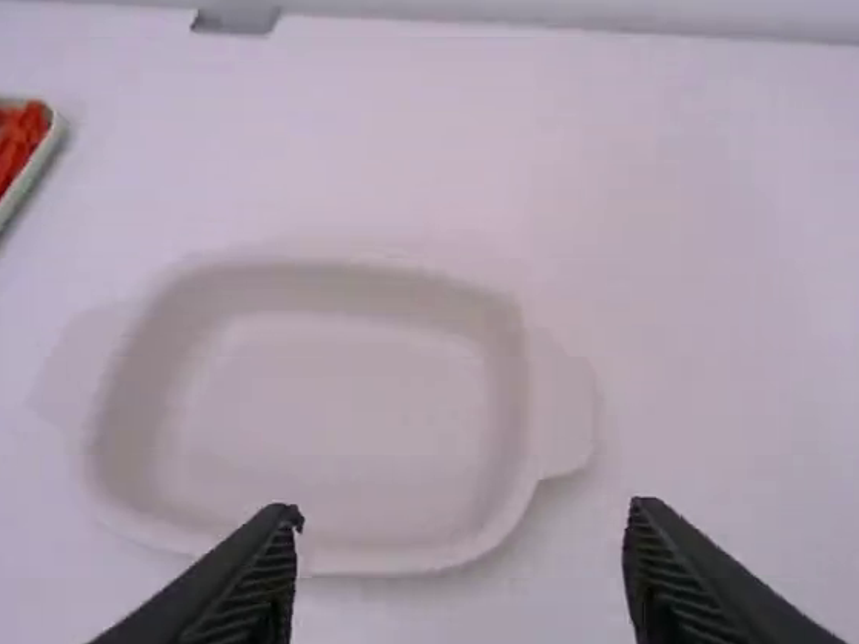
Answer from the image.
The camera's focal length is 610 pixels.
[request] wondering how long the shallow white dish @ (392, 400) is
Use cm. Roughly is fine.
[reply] I'd put the shallow white dish @ (392, 400) at 23 cm.
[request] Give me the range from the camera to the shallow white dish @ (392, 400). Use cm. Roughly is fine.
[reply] That's 30 cm.
